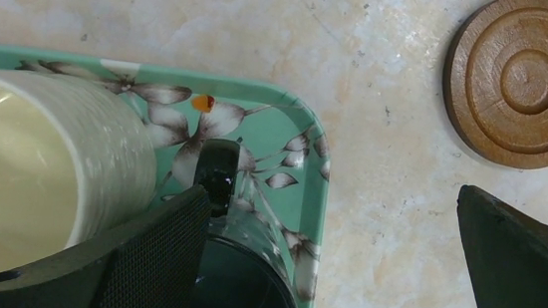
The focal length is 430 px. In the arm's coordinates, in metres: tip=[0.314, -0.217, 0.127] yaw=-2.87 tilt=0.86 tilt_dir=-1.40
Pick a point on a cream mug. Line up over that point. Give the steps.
Cream mug: at (31, 156)
Where the gripper would land: (313, 173)
Error right in the image ≈ -0.151 m
Error up in the image ≈ 0.010 m
Image right, in the arm's axes = (cos(yaw), sin(yaw)) = (cos(-2.87), sin(-2.87)) = (-0.963, -0.268)
Image up, in the arm's axes = (-sin(yaw), cos(yaw)) = (0.268, -0.963)
Move = error right × image right + error up × image up = -0.151 × (-0.963, -0.268) + 0.010 × (0.268, -0.963) = (0.148, 0.031) m
Target = tip + move = (0.314, -0.217) + (0.148, 0.031) = (0.462, -0.186) m
Length of the move = √(0.148² + 0.031²) = 0.151 m
Lined up already (within 0.02 m)? 0.151 ≥ 0.02, so no
